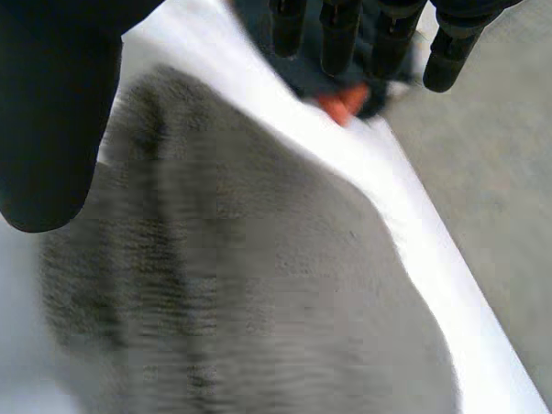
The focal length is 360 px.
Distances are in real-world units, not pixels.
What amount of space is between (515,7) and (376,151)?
1.515ft

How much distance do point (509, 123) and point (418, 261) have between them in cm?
39.7

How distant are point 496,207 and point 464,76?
0.307m

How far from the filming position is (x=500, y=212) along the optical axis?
2.097 ft

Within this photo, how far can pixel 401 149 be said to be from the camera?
819 mm

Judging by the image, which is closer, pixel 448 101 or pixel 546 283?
pixel 546 283

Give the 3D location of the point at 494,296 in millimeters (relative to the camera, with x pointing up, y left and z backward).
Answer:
(-150, -366, -606)

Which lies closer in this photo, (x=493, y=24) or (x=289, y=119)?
(x=289, y=119)

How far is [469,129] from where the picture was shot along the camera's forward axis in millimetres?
725

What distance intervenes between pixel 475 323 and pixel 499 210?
0.810 ft

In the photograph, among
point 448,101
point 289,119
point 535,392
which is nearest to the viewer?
point 289,119

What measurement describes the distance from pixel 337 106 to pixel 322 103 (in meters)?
0.022

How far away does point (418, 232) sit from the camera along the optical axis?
1.799 feet

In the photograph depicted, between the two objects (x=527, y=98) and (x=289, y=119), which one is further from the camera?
(x=527, y=98)

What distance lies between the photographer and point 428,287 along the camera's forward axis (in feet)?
1.448

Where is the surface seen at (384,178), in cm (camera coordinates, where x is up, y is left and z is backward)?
(4.6, -17.2, -57.3)

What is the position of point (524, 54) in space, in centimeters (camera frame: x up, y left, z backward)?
(29.6, -48.0, -69.3)

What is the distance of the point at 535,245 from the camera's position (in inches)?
23.11

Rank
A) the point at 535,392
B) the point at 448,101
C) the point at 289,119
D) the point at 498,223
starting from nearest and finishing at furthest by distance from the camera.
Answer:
the point at 289,119
the point at 535,392
the point at 498,223
the point at 448,101

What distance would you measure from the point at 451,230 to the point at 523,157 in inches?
6.96

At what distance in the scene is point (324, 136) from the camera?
46.2cm

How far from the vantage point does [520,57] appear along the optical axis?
697 millimetres

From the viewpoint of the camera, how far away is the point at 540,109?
64.3 cm
